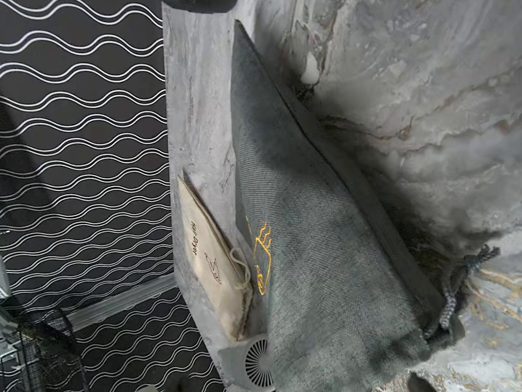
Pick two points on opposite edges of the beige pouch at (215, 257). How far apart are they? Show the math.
Actual size ≈ 25.2 cm
Endpoints: (178, 185), (245, 316)
Apparent size = √((245 - 178)² + (316 - 185)²) = 147 px
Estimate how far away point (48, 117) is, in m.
0.474
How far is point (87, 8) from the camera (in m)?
0.404
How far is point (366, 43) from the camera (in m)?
0.179
